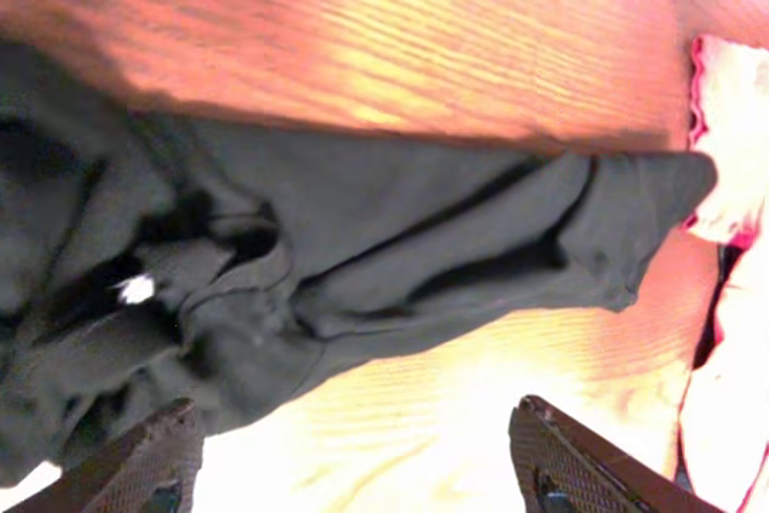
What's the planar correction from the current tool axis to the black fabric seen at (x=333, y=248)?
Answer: Shift 12 millimetres left and 29 millimetres down.
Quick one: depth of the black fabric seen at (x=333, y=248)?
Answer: Around 239 millimetres.
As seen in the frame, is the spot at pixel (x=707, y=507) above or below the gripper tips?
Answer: In the frame, the spot at pixel (x=707, y=507) is below the gripper tips.
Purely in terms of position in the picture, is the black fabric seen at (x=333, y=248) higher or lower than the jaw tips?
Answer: In the picture, the black fabric seen at (x=333, y=248) appears higher than the jaw tips.
